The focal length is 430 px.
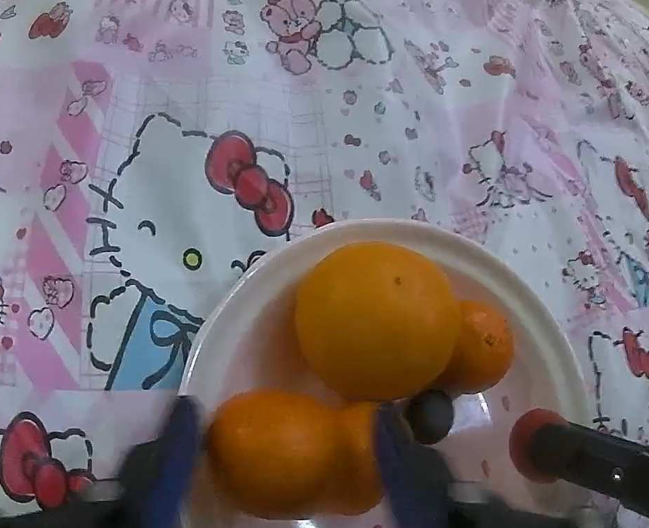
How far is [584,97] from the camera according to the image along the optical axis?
0.321m

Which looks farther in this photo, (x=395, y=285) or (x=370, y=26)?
(x=370, y=26)

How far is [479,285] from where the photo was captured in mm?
205

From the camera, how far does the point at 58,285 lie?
0.146m

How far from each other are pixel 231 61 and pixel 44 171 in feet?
0.411

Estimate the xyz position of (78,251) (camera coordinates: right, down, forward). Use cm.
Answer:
(-10.0, -0.7, 15.5)

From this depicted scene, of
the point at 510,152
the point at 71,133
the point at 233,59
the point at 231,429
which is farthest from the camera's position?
the point at 510,152

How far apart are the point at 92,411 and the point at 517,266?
0.740 feet

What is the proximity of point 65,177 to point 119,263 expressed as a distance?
0.050 metres

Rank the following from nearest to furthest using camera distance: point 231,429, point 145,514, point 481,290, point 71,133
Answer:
point 145,514, point 231,429, point 71,133, point 481,290

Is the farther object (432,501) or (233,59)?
(233,59)

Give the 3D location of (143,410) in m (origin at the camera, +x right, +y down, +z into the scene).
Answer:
(-0.067, 0.054, 0.142)

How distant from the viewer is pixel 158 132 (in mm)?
193

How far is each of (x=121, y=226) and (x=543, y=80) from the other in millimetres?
354

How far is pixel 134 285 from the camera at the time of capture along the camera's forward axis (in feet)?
0.525

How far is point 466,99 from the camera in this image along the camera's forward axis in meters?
0.277

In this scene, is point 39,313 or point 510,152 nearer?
point 39,313

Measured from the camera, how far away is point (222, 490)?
0.376ft

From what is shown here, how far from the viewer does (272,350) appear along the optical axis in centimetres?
16.7

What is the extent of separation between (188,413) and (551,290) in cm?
21.4

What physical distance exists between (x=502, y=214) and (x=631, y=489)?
17.4cm

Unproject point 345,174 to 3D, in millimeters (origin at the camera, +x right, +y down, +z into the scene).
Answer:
(11, -45, 215)

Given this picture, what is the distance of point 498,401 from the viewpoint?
19.9 cm
